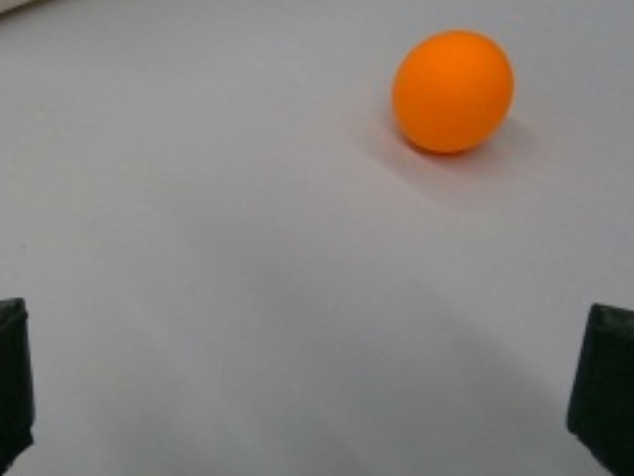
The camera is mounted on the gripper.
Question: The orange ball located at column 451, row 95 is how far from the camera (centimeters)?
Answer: 17.9 cm

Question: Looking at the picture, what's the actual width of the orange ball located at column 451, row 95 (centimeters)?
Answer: 3.8 cm

